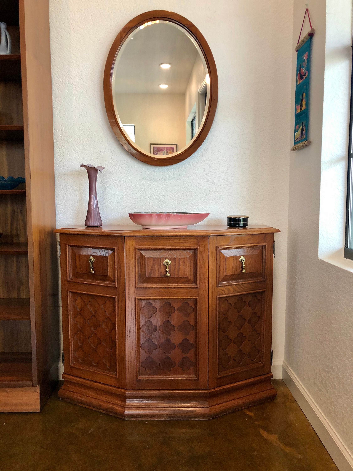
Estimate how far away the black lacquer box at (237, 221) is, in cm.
196.1
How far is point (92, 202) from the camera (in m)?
2.04
